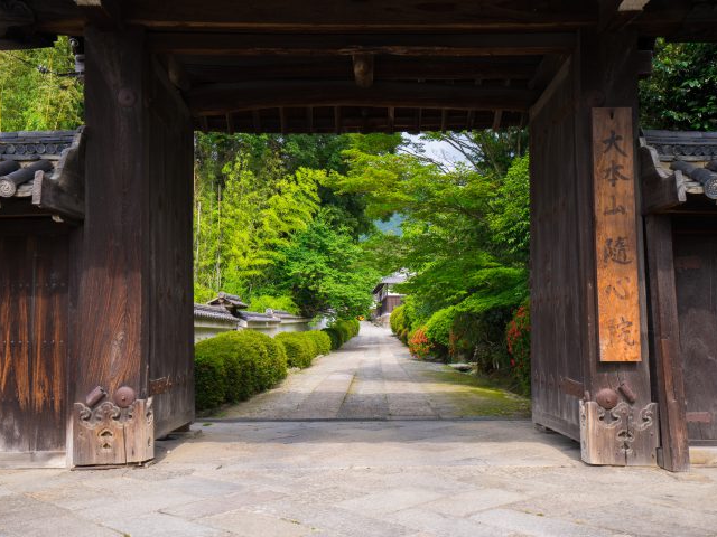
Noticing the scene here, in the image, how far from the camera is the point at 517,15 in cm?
552

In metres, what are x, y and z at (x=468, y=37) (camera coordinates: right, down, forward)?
(1.01, -2.12, 5.87)

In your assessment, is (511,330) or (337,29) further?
(511,330)

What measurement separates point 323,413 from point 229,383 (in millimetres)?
2030

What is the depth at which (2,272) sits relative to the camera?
573cm

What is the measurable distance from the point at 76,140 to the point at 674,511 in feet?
17.5

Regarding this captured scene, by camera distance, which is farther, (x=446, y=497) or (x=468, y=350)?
(x=468, y=350)

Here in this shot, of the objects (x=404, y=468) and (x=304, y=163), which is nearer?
(x=404, y=468)

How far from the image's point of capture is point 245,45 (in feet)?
19.4

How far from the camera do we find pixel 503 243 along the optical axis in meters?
13.4

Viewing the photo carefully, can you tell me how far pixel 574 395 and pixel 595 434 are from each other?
0.61 m

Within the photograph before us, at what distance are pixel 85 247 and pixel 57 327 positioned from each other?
765 millimetres

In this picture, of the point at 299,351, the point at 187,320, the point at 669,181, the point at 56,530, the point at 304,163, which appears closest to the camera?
the point at 56,530

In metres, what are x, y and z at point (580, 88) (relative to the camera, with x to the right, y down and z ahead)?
(1.98, -1.60, 5.65)

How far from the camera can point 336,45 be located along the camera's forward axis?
19.6 feet

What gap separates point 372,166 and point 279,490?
11.0 metres

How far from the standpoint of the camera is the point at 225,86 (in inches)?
287

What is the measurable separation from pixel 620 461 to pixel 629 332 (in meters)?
1.07

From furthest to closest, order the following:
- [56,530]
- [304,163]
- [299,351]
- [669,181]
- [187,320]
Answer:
1. [304,163]
2. [299,351]
3. [187,320]
4. [669,181]
5. [56,530]

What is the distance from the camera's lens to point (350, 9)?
5.56 meters

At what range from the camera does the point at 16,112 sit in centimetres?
2109

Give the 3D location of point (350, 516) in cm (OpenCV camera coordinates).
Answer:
(-5, 154, 397)

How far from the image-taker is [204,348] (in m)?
11.8
